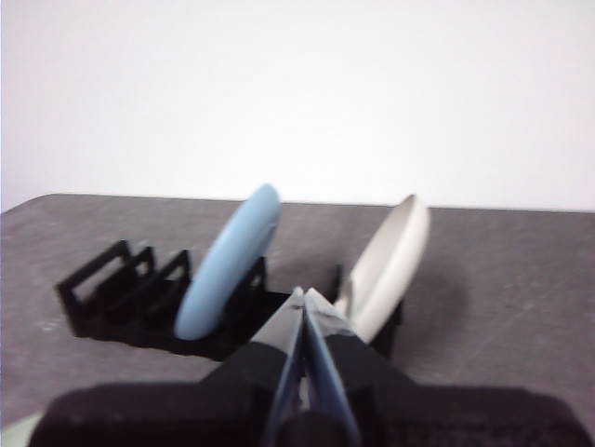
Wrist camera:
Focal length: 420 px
Q1. I need the actual distance from pixel column 5, row 176 to pixel column 253, row 252, not the on-screen one.
A1. Approximately 0.886 m

Q2. Where in the image can you see the rack?
A2. column 112, row 298

Q3. I'd like to know the distance between pixel column 390, row 308 and pixel column 529, row 67.
A3. Approximately 0.515 m

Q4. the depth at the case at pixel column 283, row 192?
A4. Not visible

